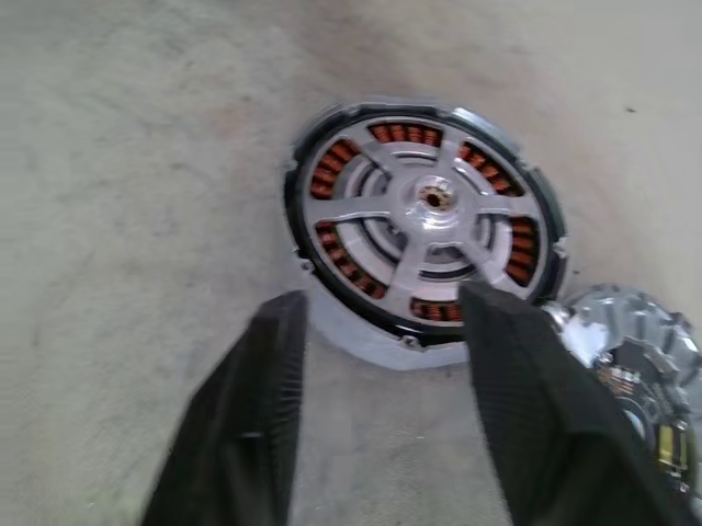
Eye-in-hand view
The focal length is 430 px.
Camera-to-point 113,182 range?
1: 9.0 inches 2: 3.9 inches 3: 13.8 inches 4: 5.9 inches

4

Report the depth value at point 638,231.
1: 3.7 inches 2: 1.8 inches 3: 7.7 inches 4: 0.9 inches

3

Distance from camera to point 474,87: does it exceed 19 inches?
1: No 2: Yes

1

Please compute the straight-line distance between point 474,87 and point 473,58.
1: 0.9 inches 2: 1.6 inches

1

